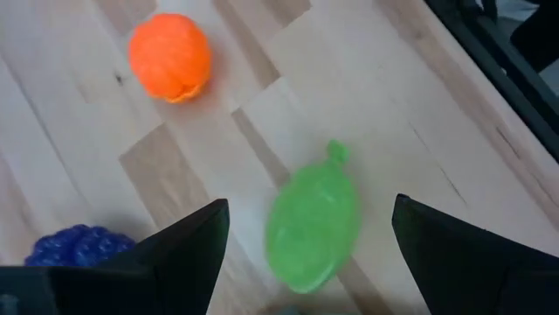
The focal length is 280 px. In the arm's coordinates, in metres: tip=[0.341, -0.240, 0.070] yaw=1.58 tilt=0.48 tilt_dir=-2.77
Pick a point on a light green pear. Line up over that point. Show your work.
Light green pear: at (312, 222)
Going straight down, the gripper lands at: (314, 205)
Error right in the picture: about -0.001 m
Error up in the picture: about -0.008 m
Picture right, in the arm's axes = (cos(yaw), sin(yaw)) = (cos(1.58), sin(1.58)) = (-0.009, 1.000)
Picture up, in the arm's axes = (-sin(yaw), cos(yaw)) = (-1.000, -0.009)
Move = error right * picture right + error up * picture up = -0.001 * (-0.009, 1.000) + (-0.008) * (-1.000, -0.009) = (0.008, -0.001) m
Goal = tip + move = (0.341, -0.240) + (0.008, -0.001) = (0.349, -0.241) m
Distance to move = sqrt(0.008^2 + (-0.001)^2) = 0.008 m
Lined up to begin with (within 0.02 m)? 0.008 < 0.02, so yes
